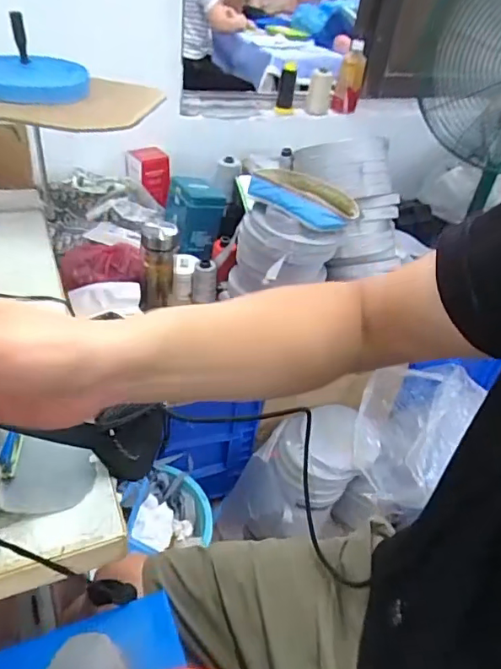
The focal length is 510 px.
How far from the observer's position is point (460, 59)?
3.711ft

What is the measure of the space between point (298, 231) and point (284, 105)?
773 mm

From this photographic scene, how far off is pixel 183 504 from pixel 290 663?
56.4cm

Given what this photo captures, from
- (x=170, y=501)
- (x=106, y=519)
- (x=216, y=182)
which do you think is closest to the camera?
(x=106, y=519)

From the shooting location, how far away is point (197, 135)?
4.642 feet

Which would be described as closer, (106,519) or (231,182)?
(106,519)

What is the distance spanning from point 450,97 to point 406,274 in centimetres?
101.9

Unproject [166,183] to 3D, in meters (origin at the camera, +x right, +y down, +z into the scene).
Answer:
(-0.214, -0.384, 1.280)

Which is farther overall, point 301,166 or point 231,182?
point 231,182

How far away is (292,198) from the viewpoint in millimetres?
938

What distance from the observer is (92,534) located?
0.463 m

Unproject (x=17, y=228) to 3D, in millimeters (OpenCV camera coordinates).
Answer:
(-407, -185, 875)

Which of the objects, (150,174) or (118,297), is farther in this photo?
(150,174)

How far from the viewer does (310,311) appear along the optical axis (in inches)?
15.00

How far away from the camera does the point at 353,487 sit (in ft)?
4.045

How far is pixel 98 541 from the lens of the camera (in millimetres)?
459

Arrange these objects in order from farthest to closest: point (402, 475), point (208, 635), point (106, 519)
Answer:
point (402, 475) > point (208, 635) > point (106, 519)

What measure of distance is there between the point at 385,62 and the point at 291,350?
5.506 ft

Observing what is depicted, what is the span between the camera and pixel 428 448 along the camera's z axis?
1.018m

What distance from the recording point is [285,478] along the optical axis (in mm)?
1146

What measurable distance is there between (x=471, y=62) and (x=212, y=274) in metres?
0.751

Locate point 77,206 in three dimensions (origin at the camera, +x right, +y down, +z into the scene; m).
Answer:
(-0.428, -0.316, 1.239)

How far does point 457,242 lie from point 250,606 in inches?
17.93
